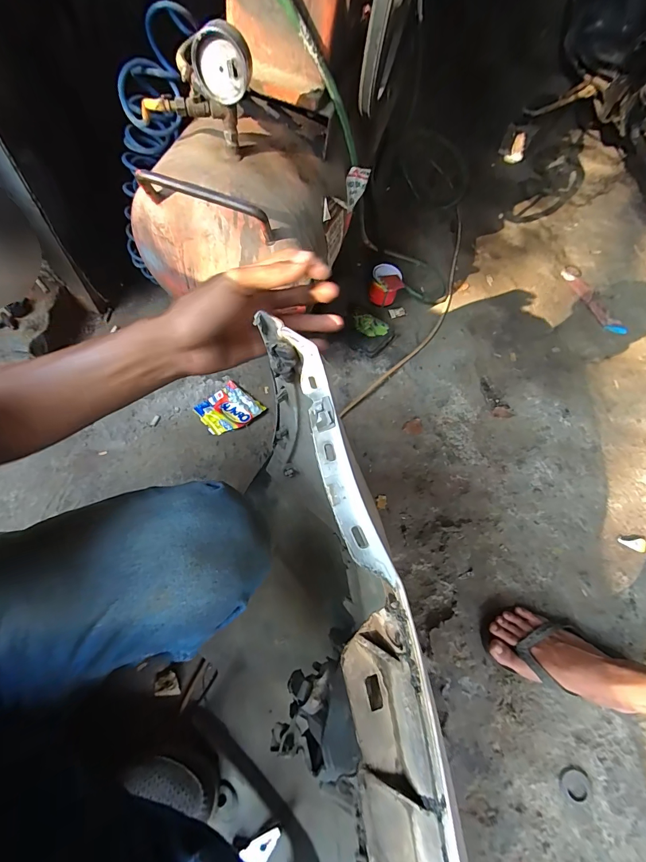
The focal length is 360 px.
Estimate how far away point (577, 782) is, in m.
0.533
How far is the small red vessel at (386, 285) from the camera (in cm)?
90.7
